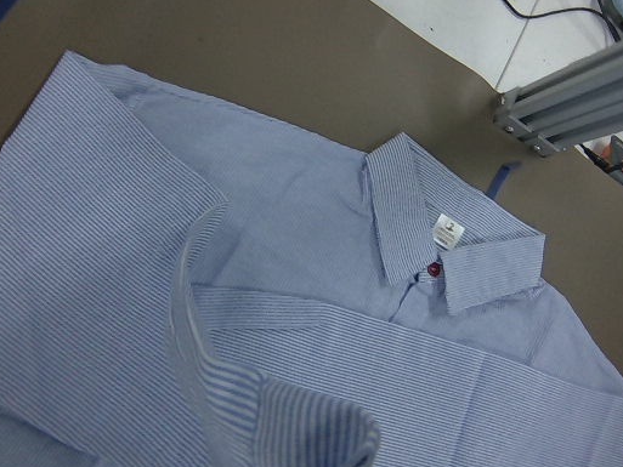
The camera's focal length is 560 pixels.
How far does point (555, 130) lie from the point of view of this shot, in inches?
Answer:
18.5 in
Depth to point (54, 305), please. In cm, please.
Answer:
37.9 cm
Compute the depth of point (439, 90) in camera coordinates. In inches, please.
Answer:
19.3 in
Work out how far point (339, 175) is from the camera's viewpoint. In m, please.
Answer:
0.454 m
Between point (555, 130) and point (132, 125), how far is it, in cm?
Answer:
34.1 cm
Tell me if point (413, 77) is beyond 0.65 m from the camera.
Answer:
no
